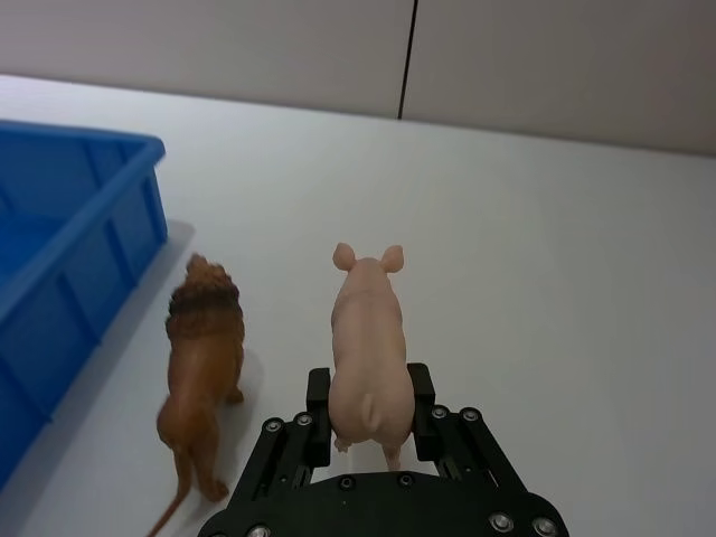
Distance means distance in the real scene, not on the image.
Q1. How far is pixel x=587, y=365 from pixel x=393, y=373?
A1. 0.168 meters

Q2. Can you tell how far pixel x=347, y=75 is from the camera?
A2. 0.492 meters

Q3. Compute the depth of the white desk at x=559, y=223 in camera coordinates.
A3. 0.376 meters

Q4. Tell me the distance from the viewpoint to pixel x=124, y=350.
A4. 0.243 meters

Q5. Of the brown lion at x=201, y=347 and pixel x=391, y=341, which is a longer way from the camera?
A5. the brown lion at x=201, y=347

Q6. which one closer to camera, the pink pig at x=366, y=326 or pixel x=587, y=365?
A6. the pink pig at x=366, y=326

